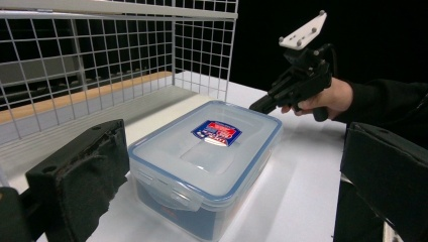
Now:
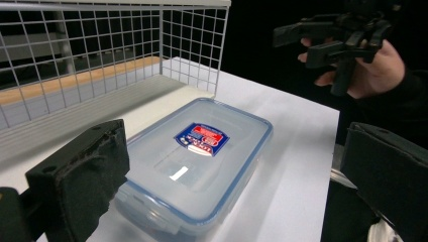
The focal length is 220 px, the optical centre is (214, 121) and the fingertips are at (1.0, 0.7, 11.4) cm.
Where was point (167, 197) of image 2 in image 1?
[189, 179]
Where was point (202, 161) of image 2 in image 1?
[218, 150]
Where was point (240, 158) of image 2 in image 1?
[254, 148]
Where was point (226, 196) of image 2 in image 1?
[243, 177]
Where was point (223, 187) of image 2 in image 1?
[239, 170]
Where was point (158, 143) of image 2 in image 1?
[178, 136]
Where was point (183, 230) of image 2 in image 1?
[204, 206]
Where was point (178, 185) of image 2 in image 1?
[198, 169]
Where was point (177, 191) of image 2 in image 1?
[197, 173]
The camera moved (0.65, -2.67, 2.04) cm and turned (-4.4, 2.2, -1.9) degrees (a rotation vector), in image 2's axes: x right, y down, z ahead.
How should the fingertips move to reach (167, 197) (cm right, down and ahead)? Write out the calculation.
Same point in image 1: (189, 179)
Lens distortion: small
With the camera's turn undone = (189, 179) rotated by (4.4, -2.2, 1.9) degrees = (179, 161)
Parallax in y = 161 - 197 = -36 px
Pixels from centre = 161 - 121 = 40 px
Depth = (focal length · move down - pixels from centre · move ahead) / parallax = (220 · (-2.67) - 40 · 2.04) / (-36) = (-587.4 - 81.6) / (-36) = -669 / (-36) = 18.6 cm
Right of the camera = (x - centre x) · depth / focal length = (167 - 214) · 18.6 / 220 = -4.0 cm
Down from the camera = (y - centre y) · depth / focal length = (197 - 121) · 18.6 / 220 = 6.4 cm
From the fingertips = (right, down, depth) - fingertips = (-4.0, 6.4, 18.6) - (1.0, 0.7, 11.4) = (-5.0, 5.7, 7.2) cm
Between the fingers? no
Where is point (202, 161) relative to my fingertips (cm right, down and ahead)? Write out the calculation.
Same point in image 1: (218, 150)
Lens distortion: small
With the camera's turn undone = (218, 150) rotated by (4.4, -2.2, 1.9) degrees = (209, 133)
Parallax in y = 133 - 161 = -28 px
Pixels from centre = 133 - 121 = 12 px
Depth = (focal length · move down - pixels from centre · move ahead) / parallax = (220 · (-2.67) - 12 · 2.04) / (-28) = (-587.4 - 24.48) / (-28) = -611.88 / (-28) = 21.9 cm
Right of the camera = (x - centre x) · depth / focal length = (202 - 214) · 21.9 / 220 = -1.2 cm
Down from the camera = (y - centre y) · depth / focal length = (161 - 121) · 21.9 / 220 = 4.0 cm
From the fingertips = (right, down, depth) - fingertips = (-1.2, 4.0, 21.9) - (1.0, 0.7, 11.4) = (-2.2, 3.3, 10.5) cm
Between the fingers? no
